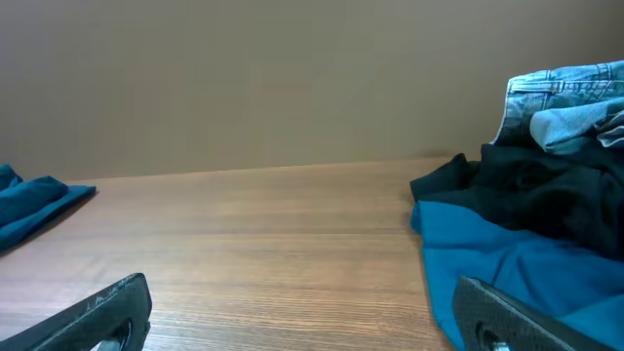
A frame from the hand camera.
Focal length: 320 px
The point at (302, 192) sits 54 centimetres from the camera.
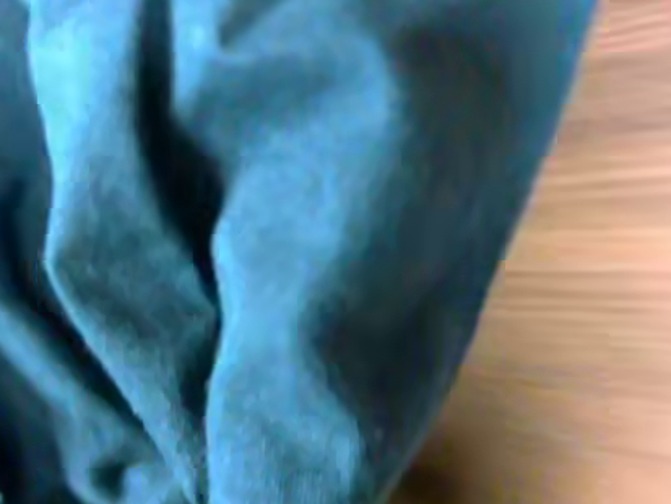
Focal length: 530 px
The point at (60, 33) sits 13 centimetres from the camera.
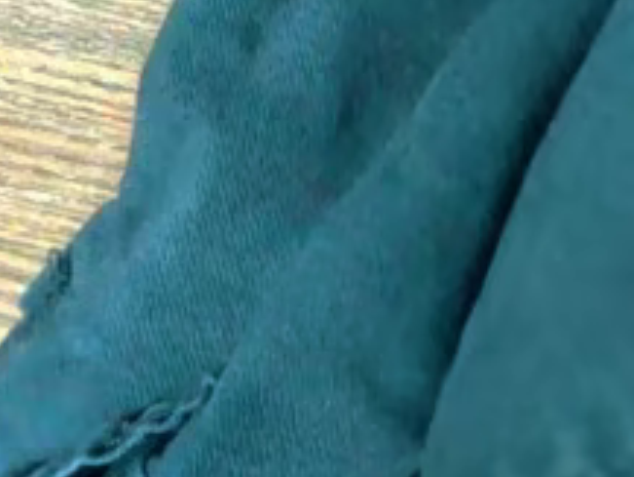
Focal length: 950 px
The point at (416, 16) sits 11 centimetres from the camera.
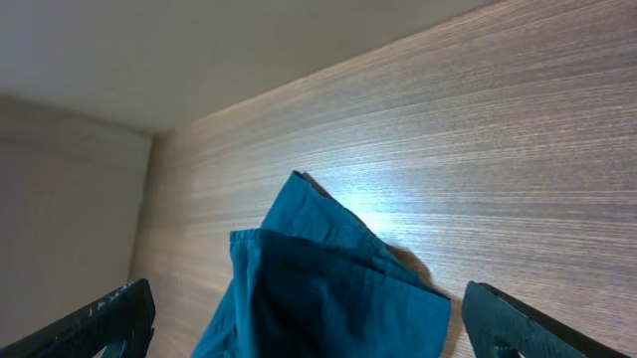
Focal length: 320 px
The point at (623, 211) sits 25 centimetres from the camera.
